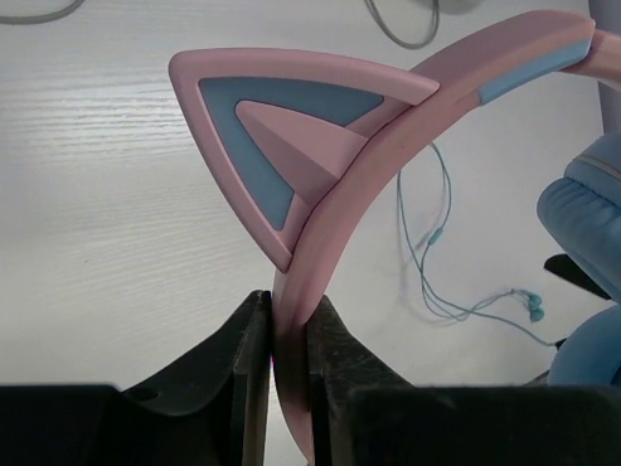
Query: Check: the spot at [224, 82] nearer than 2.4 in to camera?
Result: no
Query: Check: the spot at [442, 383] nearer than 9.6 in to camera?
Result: no
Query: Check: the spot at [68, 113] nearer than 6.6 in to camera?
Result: no
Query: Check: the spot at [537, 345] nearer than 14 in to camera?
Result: no
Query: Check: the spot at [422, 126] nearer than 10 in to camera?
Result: yes
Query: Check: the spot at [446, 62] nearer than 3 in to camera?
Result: no
